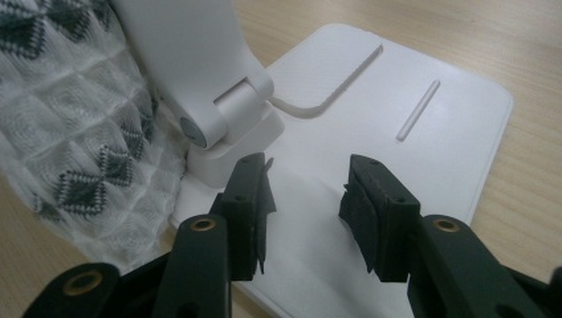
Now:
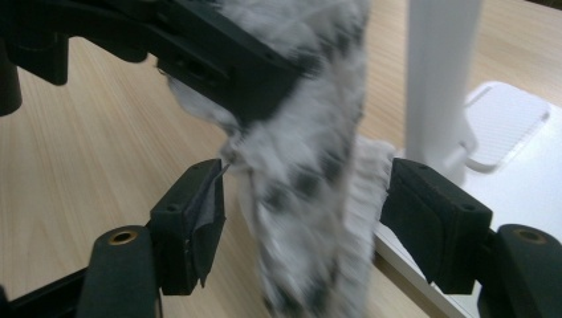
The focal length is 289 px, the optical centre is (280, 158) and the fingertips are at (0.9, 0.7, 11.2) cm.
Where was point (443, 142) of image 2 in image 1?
[206, 79]
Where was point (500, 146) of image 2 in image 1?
[323, 86]
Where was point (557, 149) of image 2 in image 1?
[387, 84]
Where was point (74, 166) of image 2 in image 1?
out of view
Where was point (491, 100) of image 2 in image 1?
[325, 40]
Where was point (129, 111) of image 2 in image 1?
out of view
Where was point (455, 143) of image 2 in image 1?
[237, 81]
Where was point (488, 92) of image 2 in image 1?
[323, 33]
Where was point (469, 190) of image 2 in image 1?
[287, 140]
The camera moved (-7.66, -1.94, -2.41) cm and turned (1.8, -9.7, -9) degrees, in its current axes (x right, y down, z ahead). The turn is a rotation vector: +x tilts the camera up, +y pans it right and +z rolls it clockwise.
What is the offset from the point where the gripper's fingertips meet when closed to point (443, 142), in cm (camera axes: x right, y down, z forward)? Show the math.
In image 1: (206, 79)
Lens distortion: small
With the camera's turn undone = (206, 79) rotated by (-1.8, 9.7, 9) degrees = (269, 84)
Shift in x = 269 - 443 = -174 px
Pixels from centre = 269 - 280 = -11 px
Depth = (focal length * move right - pixels from centre * move ahead) / shift = (289 * (-7.66) - (-11) * (-2.41)) / (-174) = (-2213.74 - 26.51) / (-174) = -2240.25 / (-174) = 12.9 cm
Right of the camera = (x - centre x) * depth / focal length = (443 - 280) * 12.9 / 289 = 7.3 cm
Down from the camera = (y - centre y) * depth / focal length = (142 - 158) * 12.9 / 289 = -0.7 cm
Offset = (right, down, depth) - fingertips = (7.3, -0.7, 12.9) - (0.9, 0.7, 11.2) = (6.4, -1.4, 1.7) cm
Between the fingers? no
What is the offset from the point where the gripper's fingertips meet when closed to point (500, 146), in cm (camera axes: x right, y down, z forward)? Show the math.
In image 1: (323, 86)
Lens distortion: small
With the camera's turn undone = (323, 86) rotated by (-1.8, 9.7, 9) degrees = (385, 104)
Shift in x = 385 - 500 = -115 px
Pixels from centre = 385 - 280 = 105 px
Depth = (focal length * move right - pixels from centre * move ahead) / shift = (289 * (-7.66) - 105 * (-2.41)) / (-115) = (-2213.74 - (-253.05)) / (-115) = -1960.69 / (-115) = 17.0 cm
Right of the camera ≈ 13.1 cm
Down from the camera ≈ -0.7 cm
Offset = (right, down, depth) - fingertips = (13.1, -0.7, 17.0) - (0.9, 0.7, 11.2) = (12.2, -1.4, 5.8) cm
Between the fingers? no
